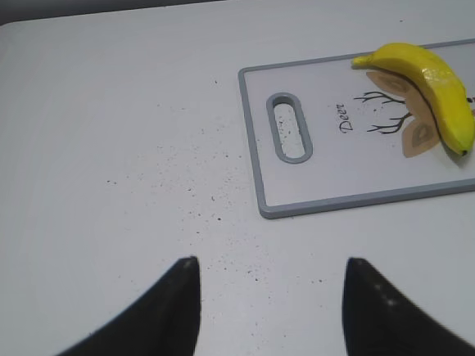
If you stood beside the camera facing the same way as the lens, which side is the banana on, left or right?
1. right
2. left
1. right
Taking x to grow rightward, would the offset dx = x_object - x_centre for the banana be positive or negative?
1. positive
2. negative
1. positive
